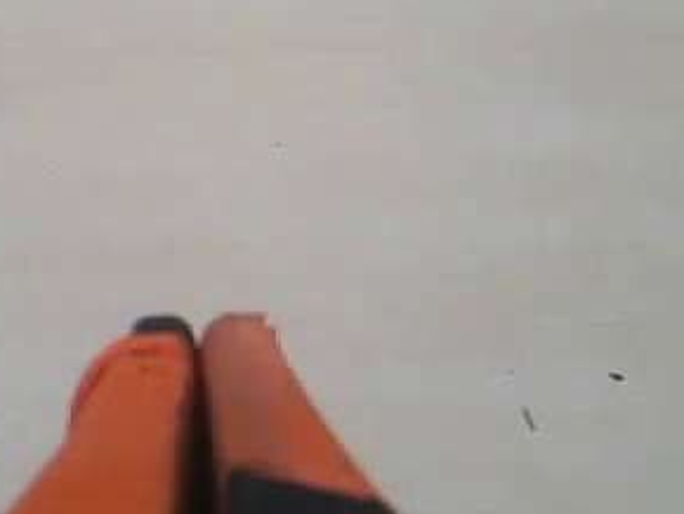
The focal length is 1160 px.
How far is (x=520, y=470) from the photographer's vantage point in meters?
0.36

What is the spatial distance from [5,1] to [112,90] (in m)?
0.10

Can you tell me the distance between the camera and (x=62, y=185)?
1.444 feet

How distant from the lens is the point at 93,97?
1.600 feet

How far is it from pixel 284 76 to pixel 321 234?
0.363 ft

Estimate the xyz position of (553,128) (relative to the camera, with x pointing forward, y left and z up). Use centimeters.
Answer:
(49.8, -8.7, 5.4)

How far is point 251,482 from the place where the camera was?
8.7 centimetres

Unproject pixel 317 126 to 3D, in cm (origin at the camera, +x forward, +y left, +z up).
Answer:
(48.6, 1.0, 5.4)

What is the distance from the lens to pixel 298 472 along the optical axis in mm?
89

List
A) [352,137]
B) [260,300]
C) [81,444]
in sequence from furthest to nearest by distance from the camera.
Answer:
[352,137], [260,300], [81,444]

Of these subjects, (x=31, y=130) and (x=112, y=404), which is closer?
(x=112, y=404)

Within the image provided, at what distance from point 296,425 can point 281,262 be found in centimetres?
32.3

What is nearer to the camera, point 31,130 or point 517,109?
point 31,130

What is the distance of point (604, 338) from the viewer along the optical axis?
15.88 inches

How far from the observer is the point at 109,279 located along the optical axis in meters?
0.40

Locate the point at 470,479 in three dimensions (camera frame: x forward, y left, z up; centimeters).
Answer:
(35.3, -3.5, -6.2)

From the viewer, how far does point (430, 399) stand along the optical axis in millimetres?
375

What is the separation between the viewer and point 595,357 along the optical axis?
396 millimetres

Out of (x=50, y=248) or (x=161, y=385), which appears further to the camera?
(x=50, y=248)

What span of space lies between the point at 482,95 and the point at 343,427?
203 mm

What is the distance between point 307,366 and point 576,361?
86 millimetres

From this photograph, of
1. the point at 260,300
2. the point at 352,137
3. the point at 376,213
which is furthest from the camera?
the point at 352,137

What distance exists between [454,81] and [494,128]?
0.04 meters
